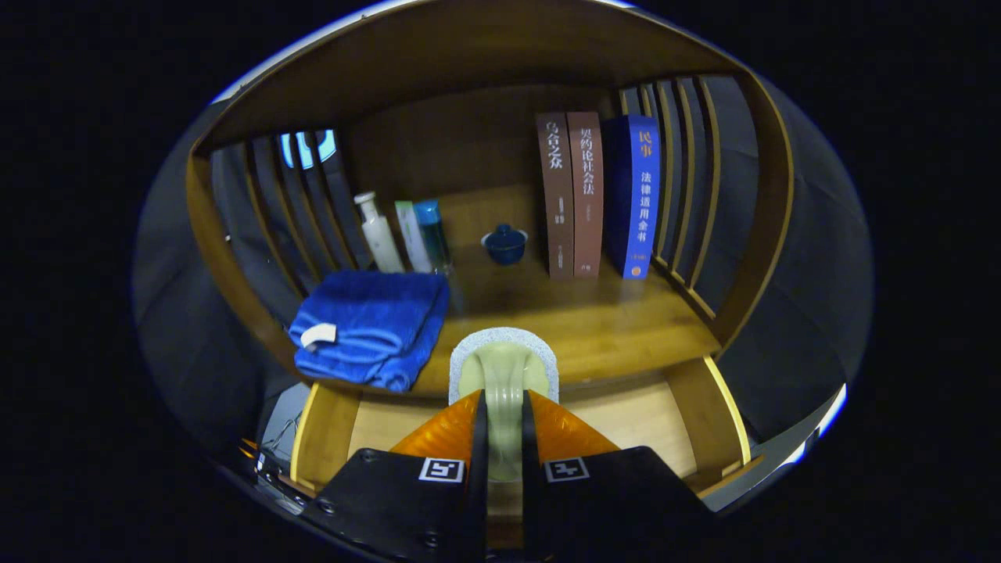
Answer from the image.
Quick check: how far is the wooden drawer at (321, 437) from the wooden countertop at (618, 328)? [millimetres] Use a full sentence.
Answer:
The direct distance between the wooden drawer and the wooden countertop works out to 437 millimetres.
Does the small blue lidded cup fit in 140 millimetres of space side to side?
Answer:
yes
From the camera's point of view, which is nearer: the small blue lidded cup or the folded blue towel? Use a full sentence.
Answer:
Between the small blue lidded cup and the folded blue towel, the lens is nearest to the folded blue towel.
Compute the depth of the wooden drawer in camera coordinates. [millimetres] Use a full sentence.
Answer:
The wooden drawer is at a depth of 224 millimetres.
